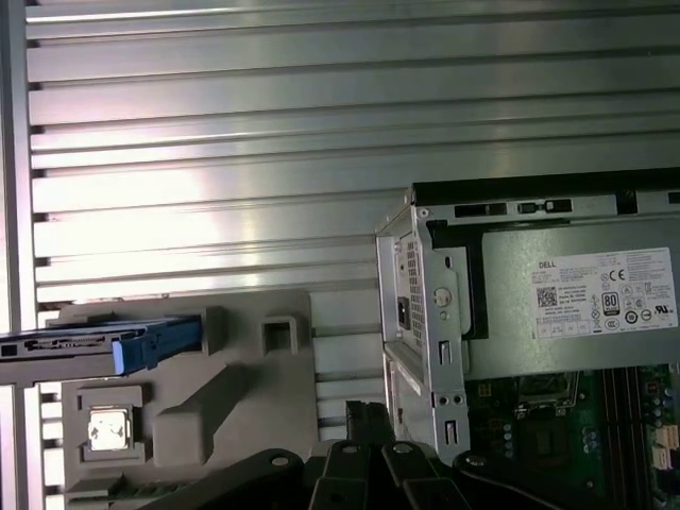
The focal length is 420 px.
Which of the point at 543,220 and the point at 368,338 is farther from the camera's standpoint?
the point at 368,338

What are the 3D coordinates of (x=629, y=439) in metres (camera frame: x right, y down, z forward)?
(0.246, 0.152, 0.353)

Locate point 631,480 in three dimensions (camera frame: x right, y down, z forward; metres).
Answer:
(0.247, 0.187, 0.352)

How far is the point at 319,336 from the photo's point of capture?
0.37 m

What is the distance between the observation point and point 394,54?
15.10 inches

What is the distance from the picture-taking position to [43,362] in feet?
0.70

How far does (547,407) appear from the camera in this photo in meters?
0.35

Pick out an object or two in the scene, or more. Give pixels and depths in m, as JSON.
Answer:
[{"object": "disk", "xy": [101, 344], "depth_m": 0.215}]

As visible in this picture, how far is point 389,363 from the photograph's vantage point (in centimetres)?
34.0

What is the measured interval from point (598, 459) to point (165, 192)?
441 mm

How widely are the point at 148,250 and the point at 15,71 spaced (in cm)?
20.1

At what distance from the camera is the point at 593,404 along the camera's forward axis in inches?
14.04

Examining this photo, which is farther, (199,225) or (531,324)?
(199,225)

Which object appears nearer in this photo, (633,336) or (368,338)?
(633,336)

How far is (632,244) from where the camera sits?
0.22 m

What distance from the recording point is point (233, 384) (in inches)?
13.12

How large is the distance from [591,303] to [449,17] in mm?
301

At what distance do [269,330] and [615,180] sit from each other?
255mm
